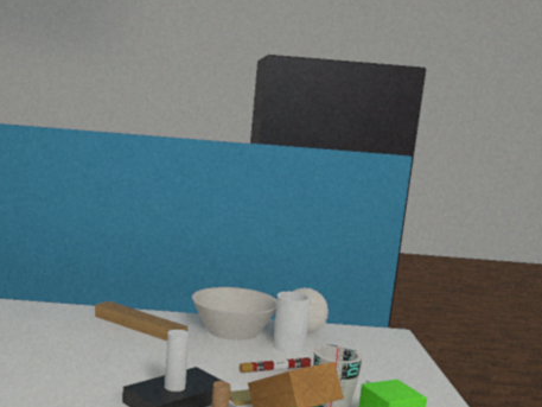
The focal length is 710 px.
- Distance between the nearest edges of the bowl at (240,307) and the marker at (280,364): 3.2 inches
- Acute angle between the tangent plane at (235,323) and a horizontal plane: 62 degrees
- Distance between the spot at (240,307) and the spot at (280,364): 7.3 inches
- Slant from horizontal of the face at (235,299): 62 degrees
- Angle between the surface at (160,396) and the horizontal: 0 degrees
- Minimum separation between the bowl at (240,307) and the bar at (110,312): 1.1 inches
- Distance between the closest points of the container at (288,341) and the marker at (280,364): 1.5 inches
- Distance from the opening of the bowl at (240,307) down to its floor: 1.8 inches
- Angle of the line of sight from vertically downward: 81 degrees
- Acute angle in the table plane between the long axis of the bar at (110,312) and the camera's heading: 60 degrees
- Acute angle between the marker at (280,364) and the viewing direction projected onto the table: 62 degrees
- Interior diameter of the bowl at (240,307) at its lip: 4.5 inches
